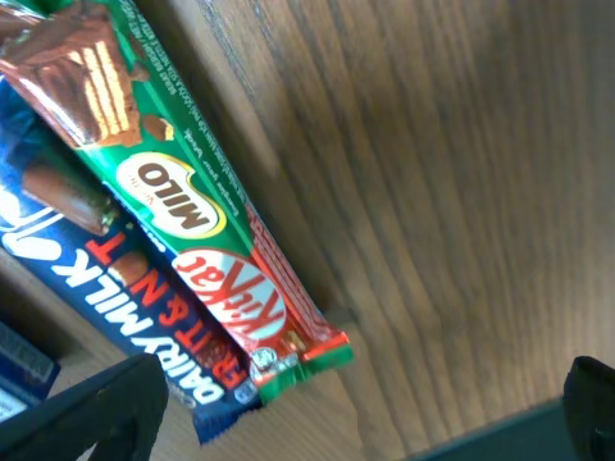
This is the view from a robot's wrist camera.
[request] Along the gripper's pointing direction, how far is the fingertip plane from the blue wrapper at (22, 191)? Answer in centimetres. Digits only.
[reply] 2.2
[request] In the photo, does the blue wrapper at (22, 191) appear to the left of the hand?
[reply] Yes
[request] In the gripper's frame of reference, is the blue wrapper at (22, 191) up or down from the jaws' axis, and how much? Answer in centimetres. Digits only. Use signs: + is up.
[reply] 3.7
